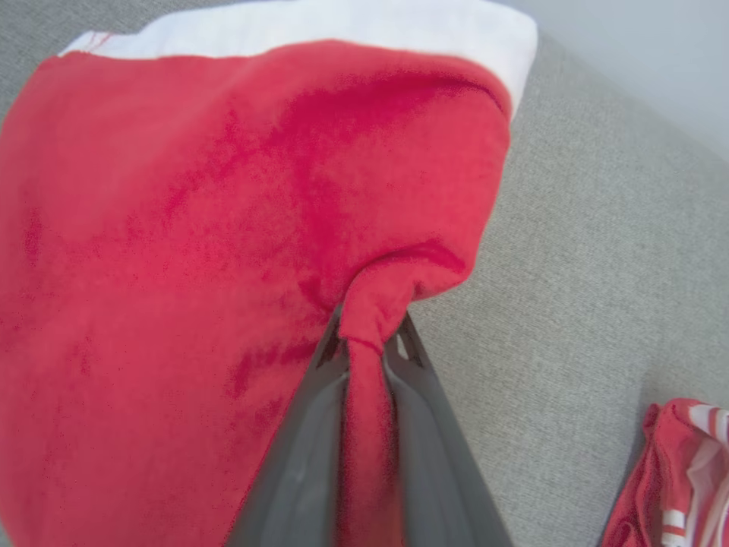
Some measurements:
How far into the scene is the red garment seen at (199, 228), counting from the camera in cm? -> 15.1 cm.
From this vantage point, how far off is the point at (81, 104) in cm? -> 14.9 cm.
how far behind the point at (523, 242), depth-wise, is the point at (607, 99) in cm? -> 5.4 cm.
